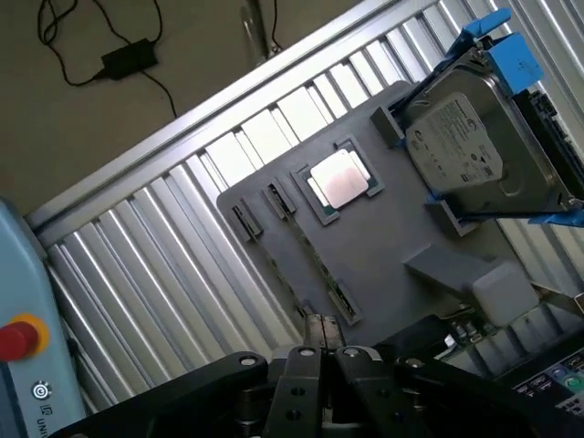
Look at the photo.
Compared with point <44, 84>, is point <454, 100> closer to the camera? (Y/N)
Y

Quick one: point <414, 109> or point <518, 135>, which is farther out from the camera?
point <414, 109>

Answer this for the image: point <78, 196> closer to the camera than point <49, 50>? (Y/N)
Y

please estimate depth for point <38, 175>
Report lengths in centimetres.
119.9

